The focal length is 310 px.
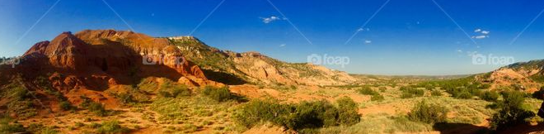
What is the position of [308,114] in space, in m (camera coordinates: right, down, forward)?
(1.95, 2.44, 15.58)

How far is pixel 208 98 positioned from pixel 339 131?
21777mm

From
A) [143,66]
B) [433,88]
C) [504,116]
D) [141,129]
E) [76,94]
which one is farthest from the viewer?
[143,66]

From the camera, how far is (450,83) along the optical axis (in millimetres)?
46381

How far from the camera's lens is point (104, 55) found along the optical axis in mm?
47215

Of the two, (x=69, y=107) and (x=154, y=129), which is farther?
(x=69, y=107)

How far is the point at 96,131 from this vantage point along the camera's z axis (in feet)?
57.5

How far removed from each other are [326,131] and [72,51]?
39797 millimetres

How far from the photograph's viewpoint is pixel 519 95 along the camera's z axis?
2288 cm

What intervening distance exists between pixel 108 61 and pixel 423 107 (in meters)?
43.8

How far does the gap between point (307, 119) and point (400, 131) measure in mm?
4541

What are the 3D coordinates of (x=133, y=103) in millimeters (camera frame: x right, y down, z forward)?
(-12841, 3541, 31150)

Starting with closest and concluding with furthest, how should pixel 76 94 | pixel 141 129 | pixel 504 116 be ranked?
pixel 504 116, pixel 141 129, pixel 76 94

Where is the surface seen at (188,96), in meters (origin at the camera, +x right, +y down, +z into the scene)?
(-9.14, 3.35, 36.09)

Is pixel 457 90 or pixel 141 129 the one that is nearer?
pixel 141 129

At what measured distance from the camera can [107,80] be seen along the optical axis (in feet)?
135

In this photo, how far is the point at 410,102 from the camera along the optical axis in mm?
24750

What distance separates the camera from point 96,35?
7760cm

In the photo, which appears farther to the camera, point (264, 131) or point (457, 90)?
point (457, 90)

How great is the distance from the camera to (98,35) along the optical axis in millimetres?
77736

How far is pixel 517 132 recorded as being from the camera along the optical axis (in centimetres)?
882

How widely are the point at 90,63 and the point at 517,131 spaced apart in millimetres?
47120

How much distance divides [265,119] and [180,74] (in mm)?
36439
